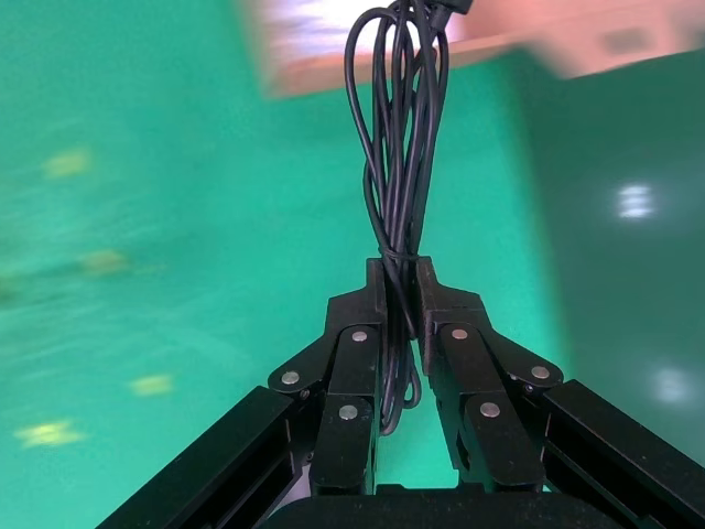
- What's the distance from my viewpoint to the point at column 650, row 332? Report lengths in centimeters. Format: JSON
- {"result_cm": 38.3}
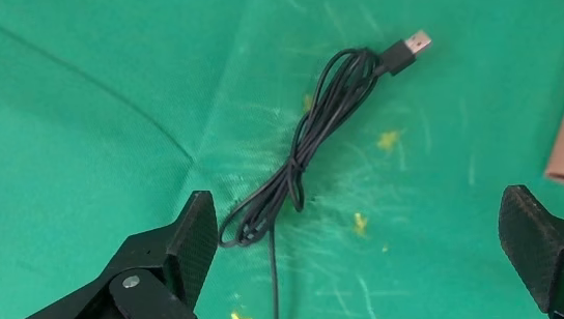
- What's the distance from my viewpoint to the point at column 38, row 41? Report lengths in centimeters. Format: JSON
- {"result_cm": 24.1}
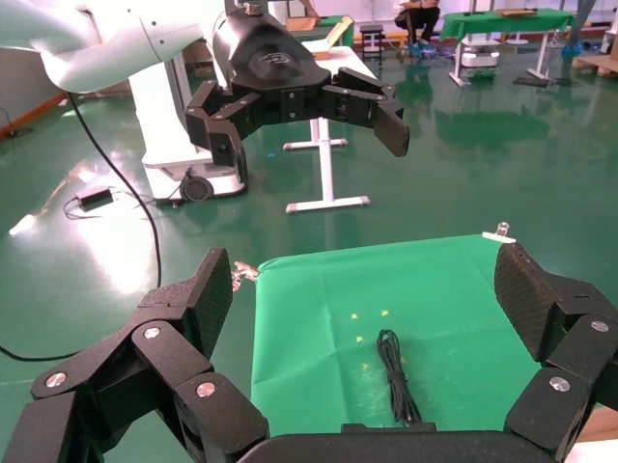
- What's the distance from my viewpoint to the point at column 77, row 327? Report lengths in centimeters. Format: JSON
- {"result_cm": 101.8}
